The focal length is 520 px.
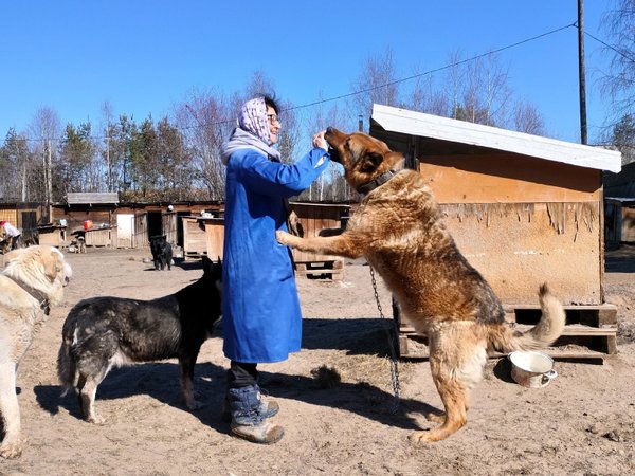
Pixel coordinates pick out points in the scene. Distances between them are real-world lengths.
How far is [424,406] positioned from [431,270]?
150 centimetres

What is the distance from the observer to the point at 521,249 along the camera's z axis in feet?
19.5

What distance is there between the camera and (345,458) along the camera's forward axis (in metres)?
3.75

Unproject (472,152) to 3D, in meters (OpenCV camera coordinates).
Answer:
(1.79, -0.98, 6.03)

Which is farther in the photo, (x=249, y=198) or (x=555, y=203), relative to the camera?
(x=555, y=203)

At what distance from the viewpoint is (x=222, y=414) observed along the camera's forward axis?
4434mm

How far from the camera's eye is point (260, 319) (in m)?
3.82

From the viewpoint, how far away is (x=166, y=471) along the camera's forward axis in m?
3.52

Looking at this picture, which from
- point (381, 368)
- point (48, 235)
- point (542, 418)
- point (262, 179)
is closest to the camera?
point (262, 179)

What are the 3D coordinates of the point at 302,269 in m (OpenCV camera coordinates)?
(-0.45, 0.92, 15.34)

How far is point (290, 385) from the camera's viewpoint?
5520 millimetres

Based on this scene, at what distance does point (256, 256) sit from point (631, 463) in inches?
116

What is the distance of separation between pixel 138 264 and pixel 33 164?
4940 cm

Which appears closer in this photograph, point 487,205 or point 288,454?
point 288,454

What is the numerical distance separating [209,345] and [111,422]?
107 inches

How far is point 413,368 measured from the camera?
567 cm

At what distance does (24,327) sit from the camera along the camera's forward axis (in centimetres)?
395

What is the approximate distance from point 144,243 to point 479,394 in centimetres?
3308

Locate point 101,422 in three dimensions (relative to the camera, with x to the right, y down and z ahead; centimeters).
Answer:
(-185, 158, 446)

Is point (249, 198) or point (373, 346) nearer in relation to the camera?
point (249, 198)

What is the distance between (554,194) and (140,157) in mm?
55081

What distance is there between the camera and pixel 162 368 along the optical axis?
6.19m

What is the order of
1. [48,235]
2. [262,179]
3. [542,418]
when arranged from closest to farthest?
[262,179] < [542,418] < [48,235]
